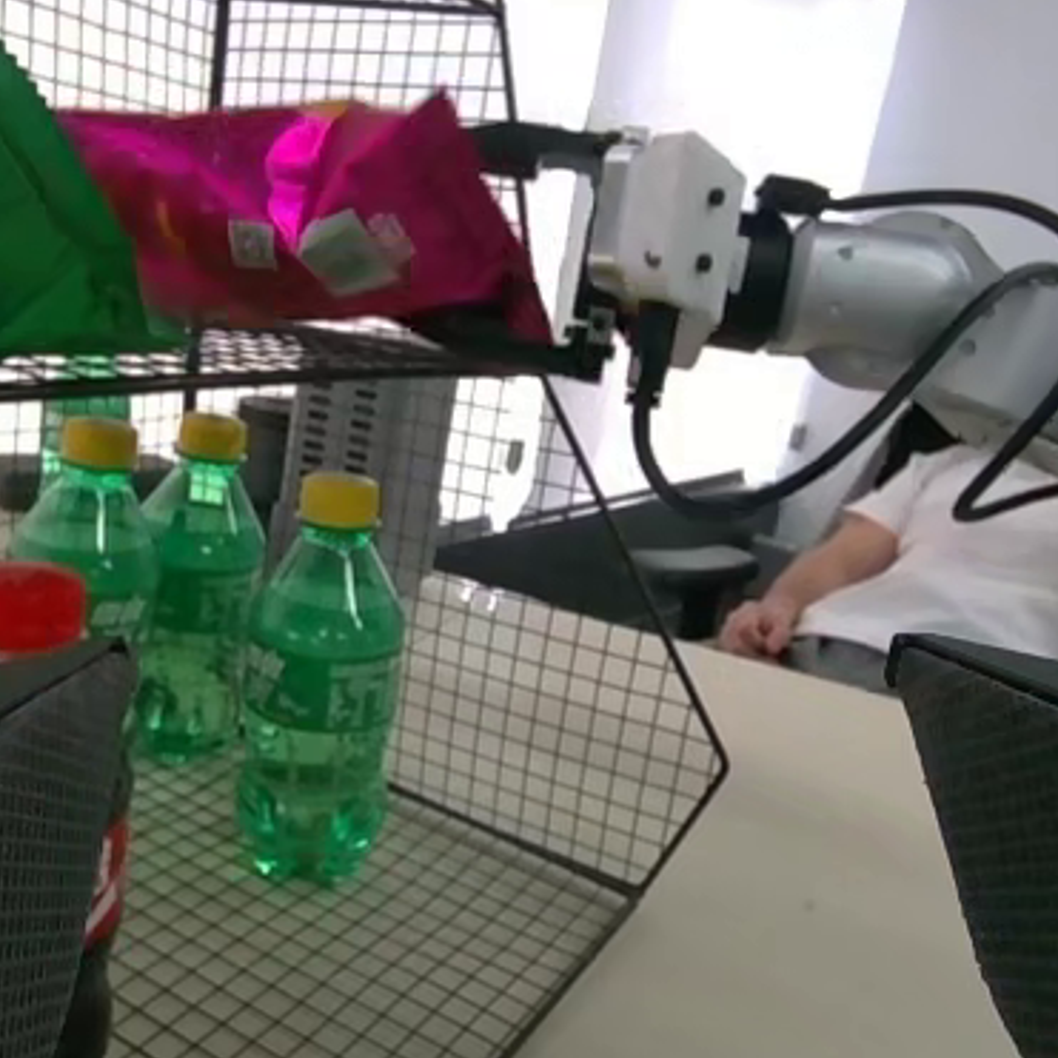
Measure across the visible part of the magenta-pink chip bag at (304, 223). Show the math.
Actual span ≈ 4.9 cm
Edges: (299, 110), (309, 318)
Apparent span = √((309 − 299)² + (318 − 110)²) = 208 px
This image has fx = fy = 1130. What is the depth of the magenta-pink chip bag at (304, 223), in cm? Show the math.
Depth = focal length × actual span / apparent span = 1130 × 4.9 / 208 = 26.6 cm
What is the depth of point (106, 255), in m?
0.215
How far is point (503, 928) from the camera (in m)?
0.425
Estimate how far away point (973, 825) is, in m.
0.088
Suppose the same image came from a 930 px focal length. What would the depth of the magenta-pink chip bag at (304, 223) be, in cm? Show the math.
Depth = focal length × actual span / apparent span = 930 × 4.9 / 208 = 21.9 cm
